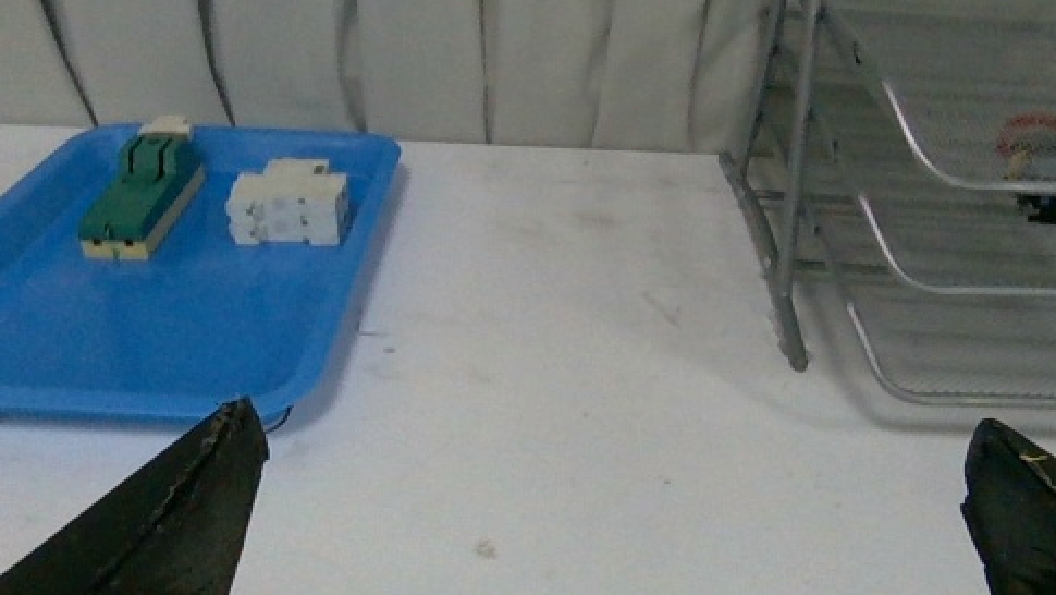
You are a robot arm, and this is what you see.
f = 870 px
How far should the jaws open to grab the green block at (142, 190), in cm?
5.6 cm
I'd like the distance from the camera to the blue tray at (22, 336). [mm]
515 mm
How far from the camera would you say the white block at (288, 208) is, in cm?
58.9 cm
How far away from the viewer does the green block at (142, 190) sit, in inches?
23.8 in
